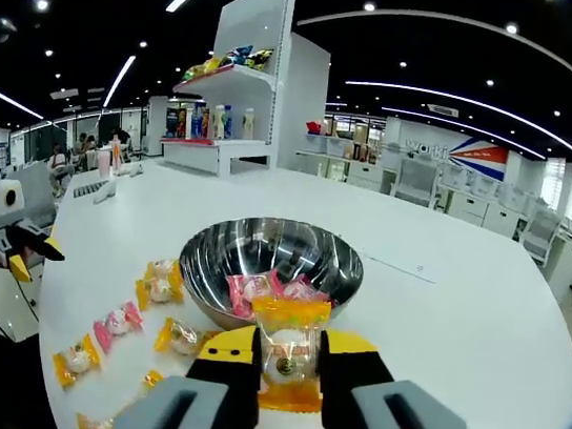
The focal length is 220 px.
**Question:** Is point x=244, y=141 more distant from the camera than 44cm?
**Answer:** yes

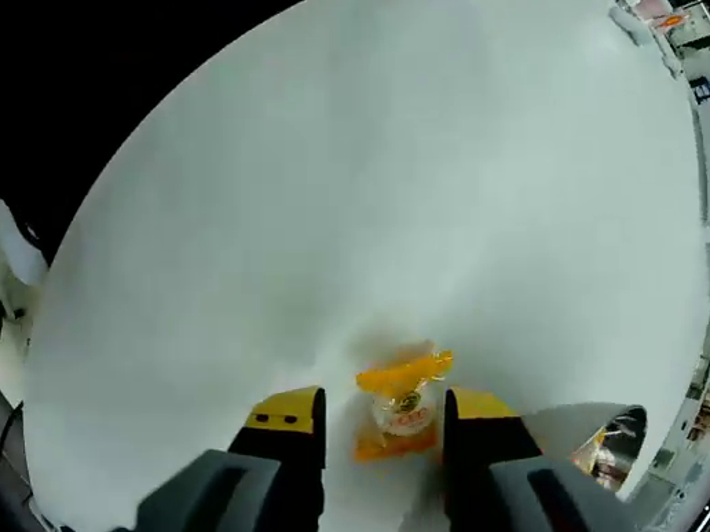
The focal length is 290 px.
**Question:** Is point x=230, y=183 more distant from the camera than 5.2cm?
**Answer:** yes

